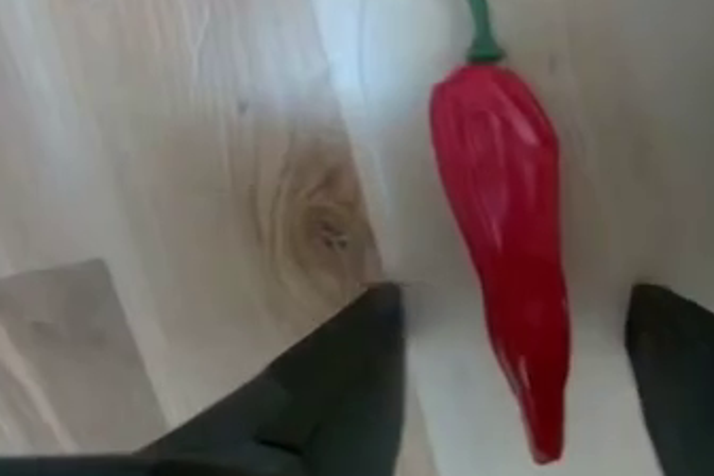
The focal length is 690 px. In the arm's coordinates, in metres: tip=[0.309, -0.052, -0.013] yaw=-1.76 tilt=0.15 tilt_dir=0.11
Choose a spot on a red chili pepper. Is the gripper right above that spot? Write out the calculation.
Red chili pepper: at (502, 245)
Spot straight below the gripper: (521, 321)
Offset right in the picture: about -0.003 m
Offset up in the picture: about 0.016 m
Picture right, in the arm's axes = (cos(yaw), sin(yaw)) = (cos(-1.76), sin(-1.76)) = (-0.188, -0.982)
Picture up, in the arm's axes = (-sin(yaw), cos(yaw)) = (0.982, -0.188)
Move = offset right * picture right + offset up * picture up = -0.003 * (-0.188, -0.982) + 0.016 * (0.982, -0.188) = (0.016, 0.000) m
Goal = tip + move = (0.309, -0.052) + (0.016, 0.000) = (0.325, -0.052) m
Length of the move = sqrt(0.016^2 + 0.000^2) = 0.016 m
Lined up (within 0.02 m)? 0.016 < 0.02, so yes
